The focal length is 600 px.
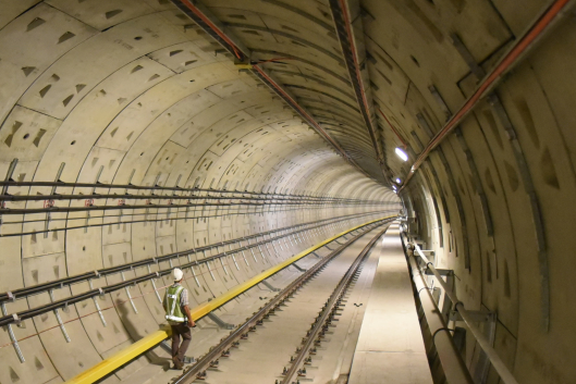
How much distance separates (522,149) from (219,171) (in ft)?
42.8

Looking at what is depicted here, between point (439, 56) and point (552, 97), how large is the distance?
6.49 ft

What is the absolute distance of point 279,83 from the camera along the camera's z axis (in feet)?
39.5

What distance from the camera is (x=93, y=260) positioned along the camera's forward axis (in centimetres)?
1116

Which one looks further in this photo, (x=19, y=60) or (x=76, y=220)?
(x=76, y=220)

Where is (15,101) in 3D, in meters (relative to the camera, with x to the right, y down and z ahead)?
(-3.53, -1.15, 7.69)

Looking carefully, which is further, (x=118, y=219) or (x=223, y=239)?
(x=223, y=239)

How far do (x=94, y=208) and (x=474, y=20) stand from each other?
782cm

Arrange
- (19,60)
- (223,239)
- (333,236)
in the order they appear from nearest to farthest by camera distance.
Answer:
(19,60) → (223,239) → (333,236)

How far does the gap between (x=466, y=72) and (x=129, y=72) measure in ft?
18.3

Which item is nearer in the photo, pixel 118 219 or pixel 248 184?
pixel 118 219

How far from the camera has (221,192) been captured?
18.7 meters

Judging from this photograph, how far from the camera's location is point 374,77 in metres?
9.39

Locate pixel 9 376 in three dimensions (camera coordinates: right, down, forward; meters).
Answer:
(-3.96, 2.61, 7.89)

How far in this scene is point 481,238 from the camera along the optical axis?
8.68 metres

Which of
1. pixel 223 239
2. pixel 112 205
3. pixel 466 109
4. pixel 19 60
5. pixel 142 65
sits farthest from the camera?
pixel 223 239

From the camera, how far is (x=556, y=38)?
3.87 m

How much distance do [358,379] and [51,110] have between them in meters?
5.59

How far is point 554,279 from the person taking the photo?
5150mm

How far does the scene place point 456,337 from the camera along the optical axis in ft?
33.4

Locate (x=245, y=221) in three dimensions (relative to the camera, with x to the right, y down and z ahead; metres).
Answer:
(-1.68, 1.18, 22.83)

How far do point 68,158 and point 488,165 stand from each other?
6.27m

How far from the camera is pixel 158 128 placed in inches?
478
